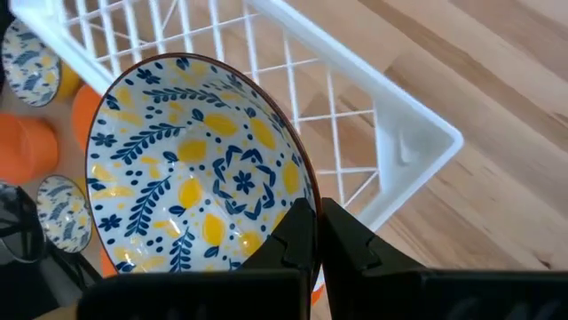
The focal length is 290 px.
<question>What is the direct line distance between pixel [313, 208] and pixel [223, 142]?
A) 7 cm
B) 3 cm</question>
<answer>A</answer>
<question>What's the distance between pixel [32, 299] and pixel [11, 67]?
A) 224 cm
B) 465 cm</question>
<answer>A</answer>
<question>Distance of pixel [32, 299] from the lens?
A) 189 cm
B) 395 cm
C) 91 cm</question>
<answer>A</answer>
